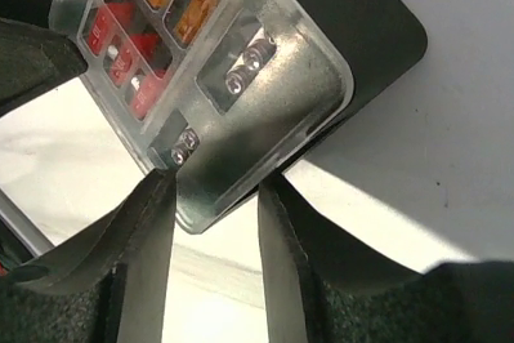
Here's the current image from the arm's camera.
[request] Should the end effector go left or right so it's aligned with the small red fuse at <121, 12>?
[reply] left
[request] Camera-to-small red fuse at <121, 12> range, in inches? Round it. Leave out the unit.
[reply] 6
